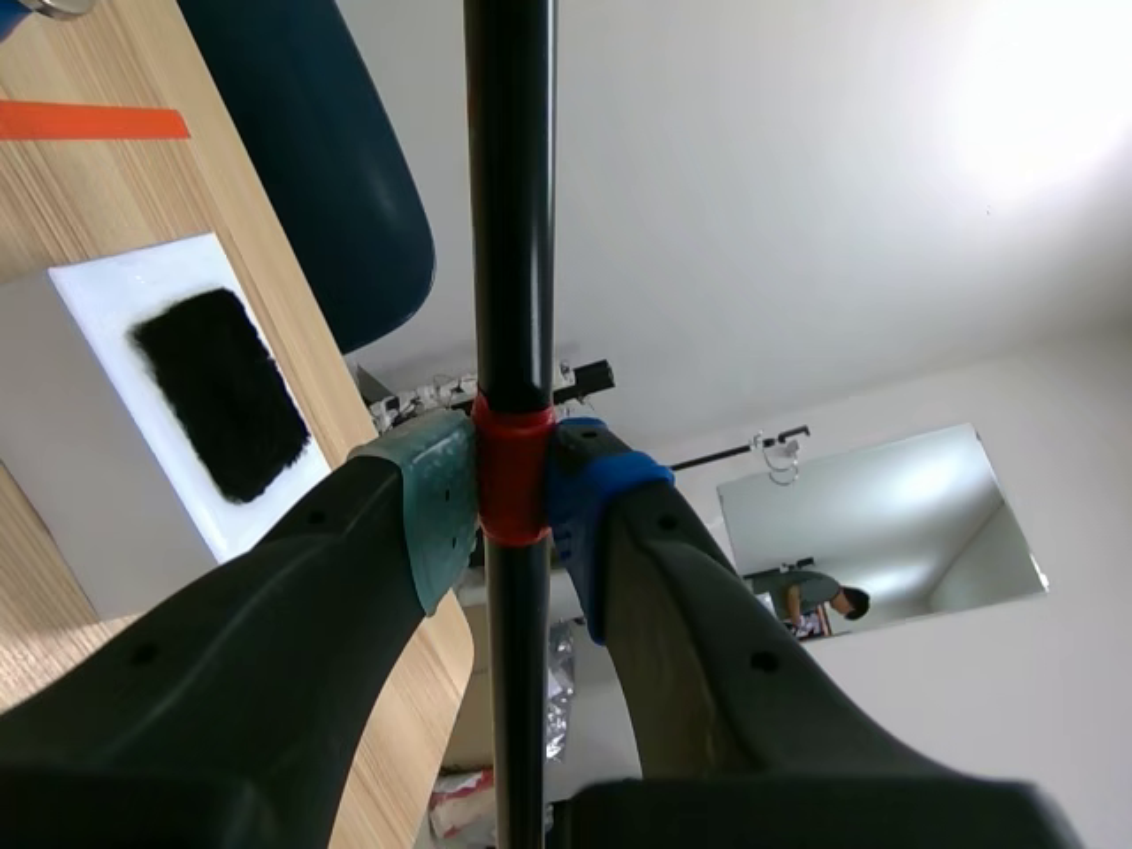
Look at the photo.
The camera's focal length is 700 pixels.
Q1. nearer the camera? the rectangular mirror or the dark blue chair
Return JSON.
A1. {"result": "dark blue chair"}

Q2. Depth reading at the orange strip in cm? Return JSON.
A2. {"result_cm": 38.6}

